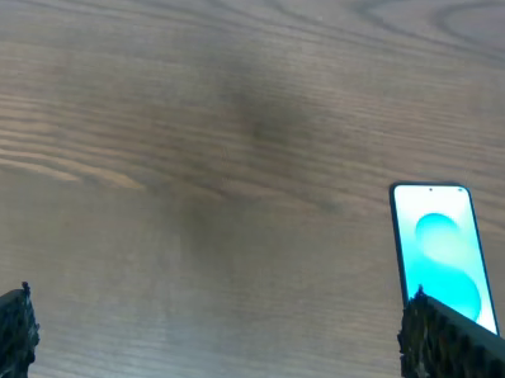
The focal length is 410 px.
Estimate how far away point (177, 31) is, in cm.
44.9
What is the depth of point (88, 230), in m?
0.365
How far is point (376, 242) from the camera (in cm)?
37.4
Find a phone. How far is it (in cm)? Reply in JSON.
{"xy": [439, 250], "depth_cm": 36.5}
